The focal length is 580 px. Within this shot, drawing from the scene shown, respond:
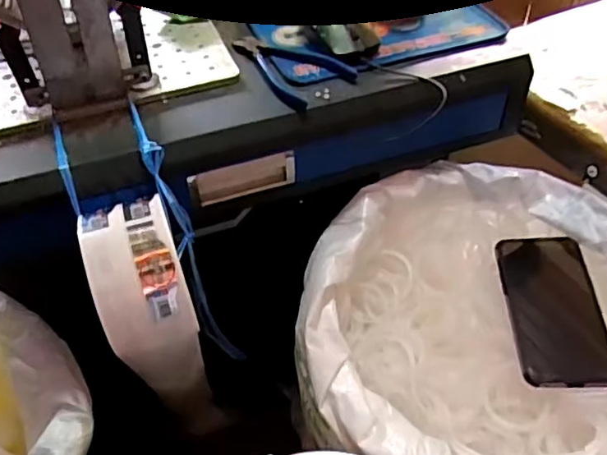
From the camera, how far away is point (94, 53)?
0.512 m

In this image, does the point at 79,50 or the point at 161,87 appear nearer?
the point at 79,50

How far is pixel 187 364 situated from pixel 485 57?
43.7 cm

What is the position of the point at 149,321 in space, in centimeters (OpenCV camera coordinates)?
(-12.5, 7.6, 46.4)

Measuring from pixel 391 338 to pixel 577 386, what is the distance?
0.559 ft

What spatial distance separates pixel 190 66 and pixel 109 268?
0.807 ft

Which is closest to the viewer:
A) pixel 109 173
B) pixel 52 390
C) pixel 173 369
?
pixel 109 173

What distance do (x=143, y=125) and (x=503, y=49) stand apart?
1.247ft

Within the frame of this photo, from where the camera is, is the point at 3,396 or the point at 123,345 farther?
the point at 3,396

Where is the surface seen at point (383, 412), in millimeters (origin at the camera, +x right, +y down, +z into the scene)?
(74, 171, 538)

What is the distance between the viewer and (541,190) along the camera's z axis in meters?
0.643

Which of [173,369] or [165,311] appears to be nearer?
[165,311]

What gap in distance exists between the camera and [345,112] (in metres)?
0.554

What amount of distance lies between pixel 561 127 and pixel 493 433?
333 millimetres

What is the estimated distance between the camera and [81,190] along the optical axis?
19.87 inches

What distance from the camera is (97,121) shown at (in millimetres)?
542

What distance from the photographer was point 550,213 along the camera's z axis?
639mm

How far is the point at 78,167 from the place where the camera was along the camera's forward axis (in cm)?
50.2

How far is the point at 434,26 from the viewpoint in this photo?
2.115 feet

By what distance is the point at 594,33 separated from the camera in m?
0.775

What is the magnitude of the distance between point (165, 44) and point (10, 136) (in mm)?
193

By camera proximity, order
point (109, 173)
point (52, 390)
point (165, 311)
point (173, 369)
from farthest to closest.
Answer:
1. point (52, 390)
2. point (173, 369)
3. point (109, 173)
4. point (165, 311)

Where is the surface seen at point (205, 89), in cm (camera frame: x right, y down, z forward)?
(-9.8, -13.8, 57.7)
